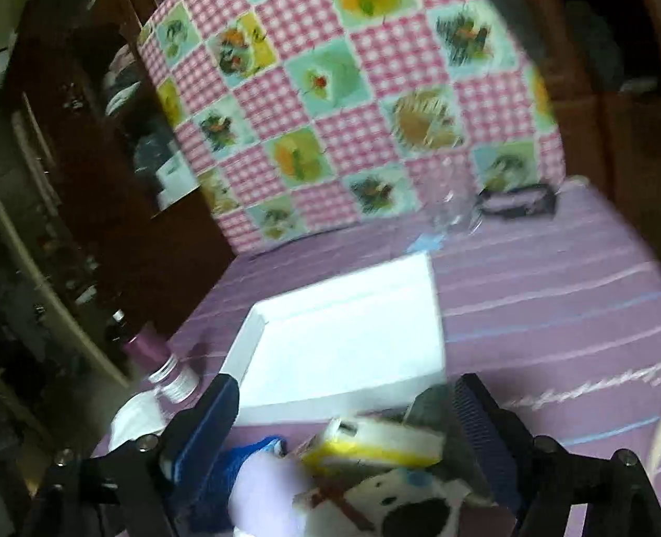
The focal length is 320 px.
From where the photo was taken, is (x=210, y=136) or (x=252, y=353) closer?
(x=252, y=353)

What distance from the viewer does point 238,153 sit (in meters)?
0.625

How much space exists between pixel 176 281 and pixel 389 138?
34.16 inches

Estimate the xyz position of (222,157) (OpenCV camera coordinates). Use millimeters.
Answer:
(-234, -242, 641)

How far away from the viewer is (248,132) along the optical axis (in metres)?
0.583

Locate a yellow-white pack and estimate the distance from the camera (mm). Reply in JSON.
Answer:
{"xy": [375, 440], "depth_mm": 145}

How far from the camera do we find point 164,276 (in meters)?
1.047

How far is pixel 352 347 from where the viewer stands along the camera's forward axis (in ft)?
1.195

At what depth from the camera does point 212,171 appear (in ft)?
2.208

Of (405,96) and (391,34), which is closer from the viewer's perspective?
(391,34)

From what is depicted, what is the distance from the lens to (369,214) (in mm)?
651

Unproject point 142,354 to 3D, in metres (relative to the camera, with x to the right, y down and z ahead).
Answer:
(-0.258, 0.112, 0.372)

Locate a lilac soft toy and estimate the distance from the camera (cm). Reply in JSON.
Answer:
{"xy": [271, 498], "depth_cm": 15.0}

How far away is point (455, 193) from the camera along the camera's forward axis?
0.426m

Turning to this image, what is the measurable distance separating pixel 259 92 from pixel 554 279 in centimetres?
55.0

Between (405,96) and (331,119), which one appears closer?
(405,96)

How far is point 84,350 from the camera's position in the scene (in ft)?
5.606

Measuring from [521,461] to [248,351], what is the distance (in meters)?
0.412

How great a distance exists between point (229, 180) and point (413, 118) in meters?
0.417
